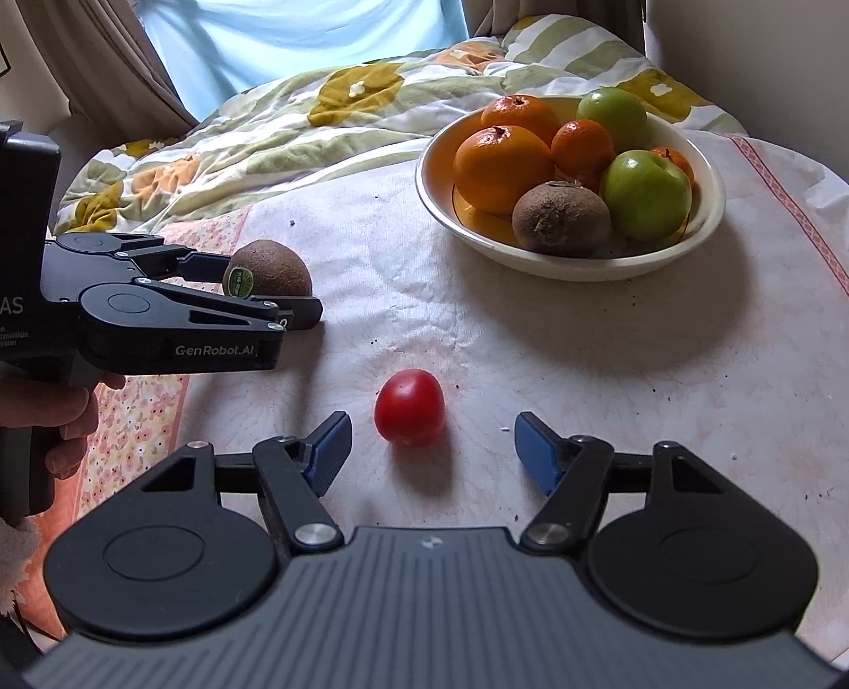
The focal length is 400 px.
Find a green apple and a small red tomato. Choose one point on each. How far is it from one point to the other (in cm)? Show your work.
Green apple: at (647, 194), depth: about 16.8 cm
Small red tomato: at (411, 403), depth: about 16.1 cm
Difference in the image plane: about 15.1 cm
Depth difference = 16.8 - 16.1 = 0.7 cm
Total distance = sqrt(difference in the image plane^2 + depth difference^2) = sqrt(15.1^2 + 0.7^2) = 15.1 cm
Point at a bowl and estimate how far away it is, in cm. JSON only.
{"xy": [650, 259], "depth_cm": 15.9}
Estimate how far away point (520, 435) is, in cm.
12.7
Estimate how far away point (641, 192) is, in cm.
16.9
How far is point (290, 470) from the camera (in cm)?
7.8
